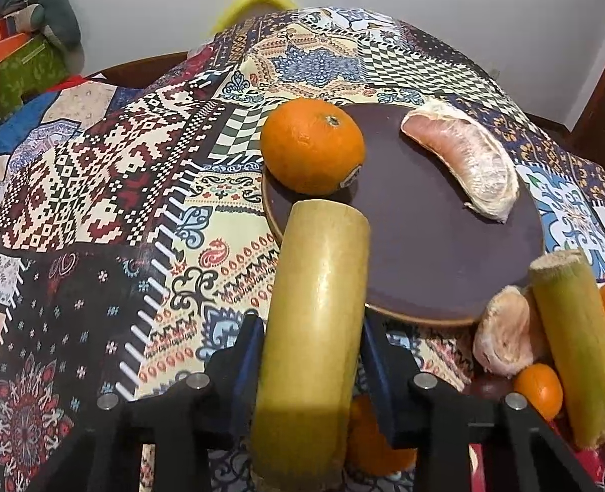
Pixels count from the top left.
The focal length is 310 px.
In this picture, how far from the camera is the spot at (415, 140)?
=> approximately 22.1 cm
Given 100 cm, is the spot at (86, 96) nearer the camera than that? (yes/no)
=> yes
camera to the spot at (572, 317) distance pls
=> approximately 9.6 cm
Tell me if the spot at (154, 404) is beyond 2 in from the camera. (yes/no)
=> yes
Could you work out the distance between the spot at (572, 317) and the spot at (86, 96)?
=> approximately 94.6 cm
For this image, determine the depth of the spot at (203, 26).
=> approximately 104.6 cm
